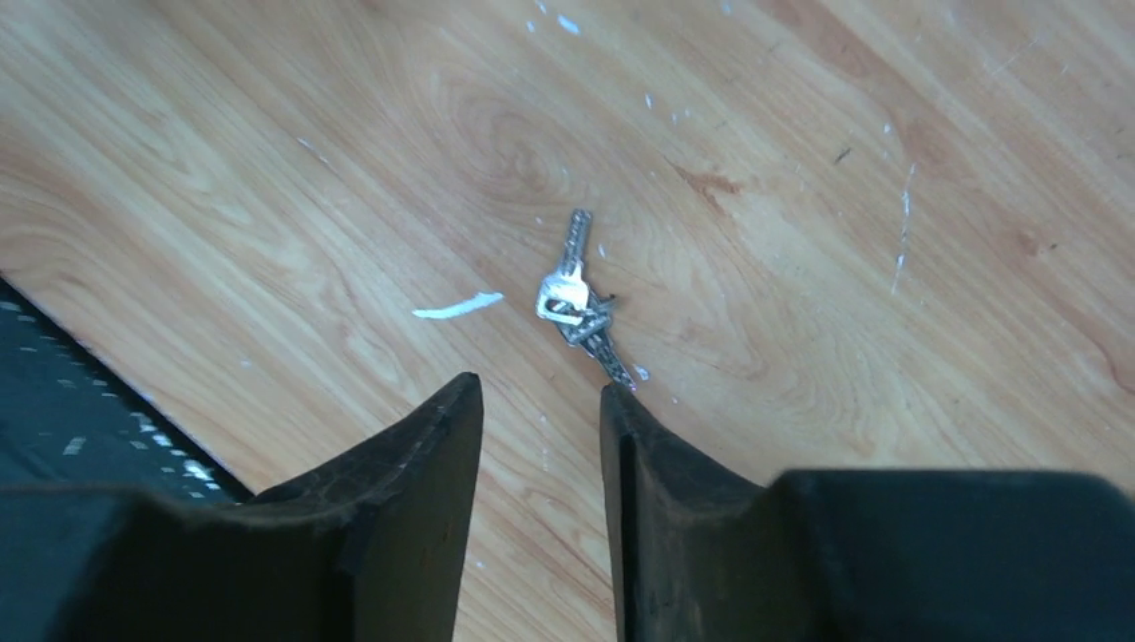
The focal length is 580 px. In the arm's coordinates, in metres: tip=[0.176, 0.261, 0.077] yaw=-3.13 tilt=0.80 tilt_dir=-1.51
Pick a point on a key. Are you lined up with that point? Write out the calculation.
Key: pixel (565, 288)
Going straight down, the gripper lands at: (556, 354)
Gap right in the picture ≈ 0.004 m
Gap up in the picture ≈ 0.024 m
Picture right, in the arm's axes = (cos(yaw), sin(yaw)) = (cos(-3.13), sin(-3.13)) = (-1.000, -0.012)
Picture up, in the arm's axes = (-sin(yaw), cos(yaw)) = (0.012, -1.000)
Move = gap right × picture right + gap up × picture up = 0.004 × (-1.000, -0.012) + 0.024 × (0.012, -1.000) = (-0.004, -0.024) m
New position = tip + move = (0.176, 0.261) + (-0.004, -0.024) = (0.172, 0.237) m
Distance to move = √((-0.004)² + (-0.024)²) = 0.024 m
Lined up (within 0.02 m)? 0.024 ≥ 0.02, so no
